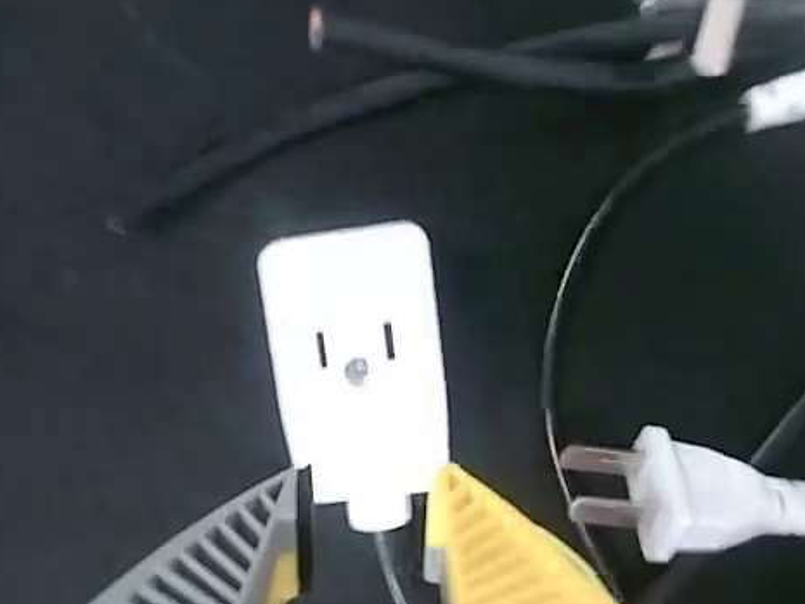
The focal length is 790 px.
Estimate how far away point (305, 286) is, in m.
0.140
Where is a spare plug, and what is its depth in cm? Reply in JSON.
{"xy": [693, 497], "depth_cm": 14.4}
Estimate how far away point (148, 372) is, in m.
0.165
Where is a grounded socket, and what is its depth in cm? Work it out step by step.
Pixel: (352, 345)
Endpoints: (339, 231), (382, 530)
Size in the image = √((382 - 339)² + (530 - 231)²) = 302 px
Actual size ≈ 5.6 cm
Depth = focal length · actual size / size in the image = 790 · 5.6 / 302 = 14.6 cm
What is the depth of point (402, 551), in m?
0.168
